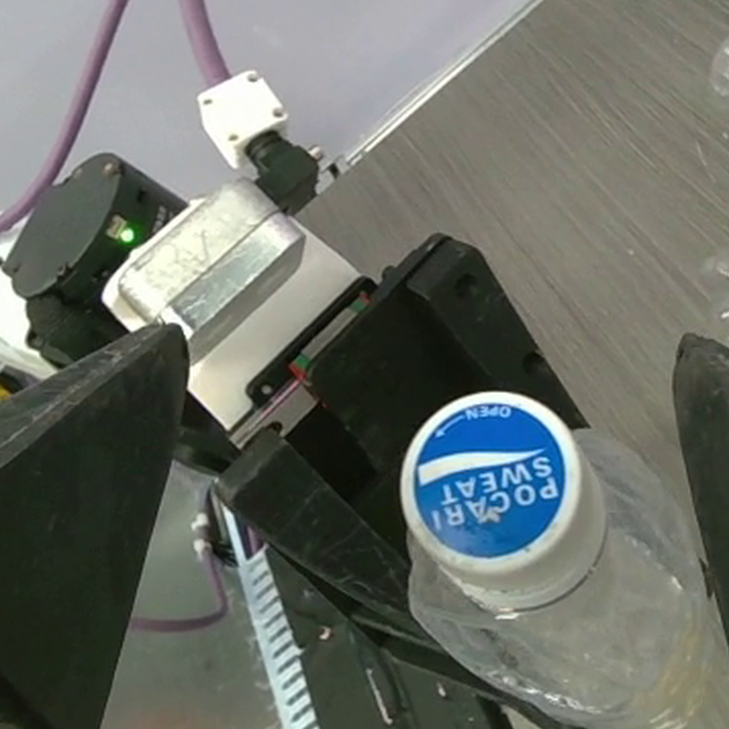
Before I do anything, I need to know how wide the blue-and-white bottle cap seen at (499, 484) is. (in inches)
1.4 inches
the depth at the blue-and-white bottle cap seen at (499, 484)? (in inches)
5.4 inches
